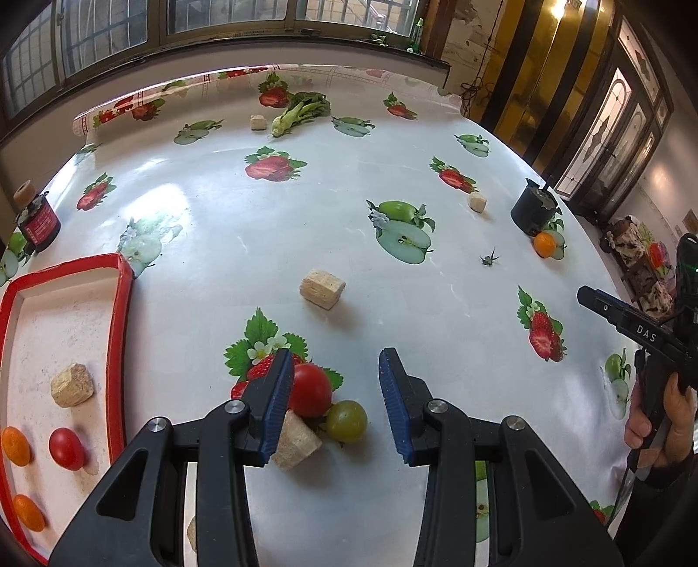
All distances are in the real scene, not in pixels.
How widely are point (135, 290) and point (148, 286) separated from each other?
0.55 inches

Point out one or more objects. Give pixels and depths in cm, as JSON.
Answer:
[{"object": "fruit-print tablecloth", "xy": [271, 244], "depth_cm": 23.3}, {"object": "green grape", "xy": [346, 421], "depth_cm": 14.1}, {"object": "red tomato", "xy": [309, 389], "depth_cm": 14.5}, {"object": "red-rimmed tray", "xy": [117, 349], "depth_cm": 14.0}, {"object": "pale cork-like block", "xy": [295, 441], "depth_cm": 12.8}]

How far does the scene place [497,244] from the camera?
28.5 centimetres

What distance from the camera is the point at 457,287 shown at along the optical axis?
0.236m

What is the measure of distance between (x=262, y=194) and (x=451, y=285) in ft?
0.700

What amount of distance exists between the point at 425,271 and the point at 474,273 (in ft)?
0.198

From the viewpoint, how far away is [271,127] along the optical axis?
371 millimetres

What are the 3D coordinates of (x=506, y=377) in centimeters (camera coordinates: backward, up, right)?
(-19.0, -7.9, 14.9)

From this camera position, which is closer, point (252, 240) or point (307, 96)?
point (252, 240)

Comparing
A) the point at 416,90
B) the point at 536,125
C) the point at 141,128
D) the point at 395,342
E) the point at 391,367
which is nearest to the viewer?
the point at 391,367

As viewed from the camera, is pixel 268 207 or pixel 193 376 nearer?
pixel 193 376

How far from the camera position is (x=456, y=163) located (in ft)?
1.276

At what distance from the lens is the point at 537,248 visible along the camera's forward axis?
11.38 inches

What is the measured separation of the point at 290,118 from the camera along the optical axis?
34.9 cm

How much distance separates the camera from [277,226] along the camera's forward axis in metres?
0.245

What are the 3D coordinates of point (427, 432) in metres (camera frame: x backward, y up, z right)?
(-0.071, -0.046, 0.029)

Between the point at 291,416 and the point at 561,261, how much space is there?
0.407 meters

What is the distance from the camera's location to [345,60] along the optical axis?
2.916 feet
